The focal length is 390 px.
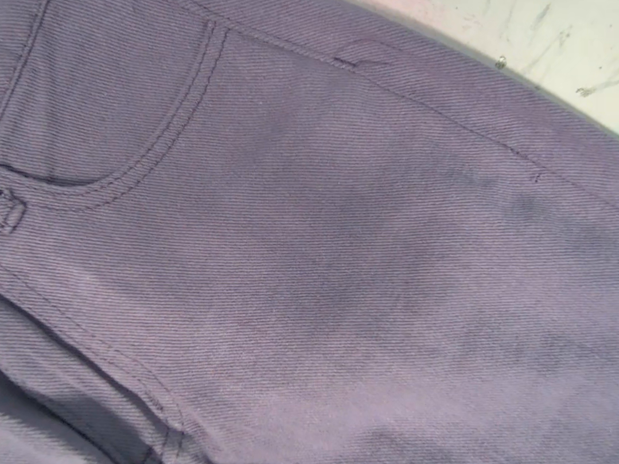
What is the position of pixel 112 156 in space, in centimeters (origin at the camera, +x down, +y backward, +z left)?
(-3.2, -16.9, 9.1)

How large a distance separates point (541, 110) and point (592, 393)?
12.6 cm

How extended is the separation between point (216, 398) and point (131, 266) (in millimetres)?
68

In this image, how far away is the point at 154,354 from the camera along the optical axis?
6.48 inches

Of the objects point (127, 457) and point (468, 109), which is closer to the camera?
point (127, 457)

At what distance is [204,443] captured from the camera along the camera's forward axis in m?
0.165

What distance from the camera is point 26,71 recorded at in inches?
6.54

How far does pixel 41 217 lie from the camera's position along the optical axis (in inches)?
6.38

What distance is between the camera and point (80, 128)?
16.8cm

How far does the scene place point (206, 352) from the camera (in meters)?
0.168

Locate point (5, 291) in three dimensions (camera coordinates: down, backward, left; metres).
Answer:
(0.025, -0.157, 0.137)

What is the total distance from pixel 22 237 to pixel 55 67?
0.074 meters

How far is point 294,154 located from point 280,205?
2.3cm

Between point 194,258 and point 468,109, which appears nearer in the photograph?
point 194,258

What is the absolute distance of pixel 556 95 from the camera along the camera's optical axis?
0.654 ft

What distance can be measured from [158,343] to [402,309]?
4.43 inches

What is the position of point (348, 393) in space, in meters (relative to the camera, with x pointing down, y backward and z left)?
(0.070, -0.176, -0.017)

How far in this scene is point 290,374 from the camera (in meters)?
0.173

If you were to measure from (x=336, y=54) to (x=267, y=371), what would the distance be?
141 mm

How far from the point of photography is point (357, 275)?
0.181 meters
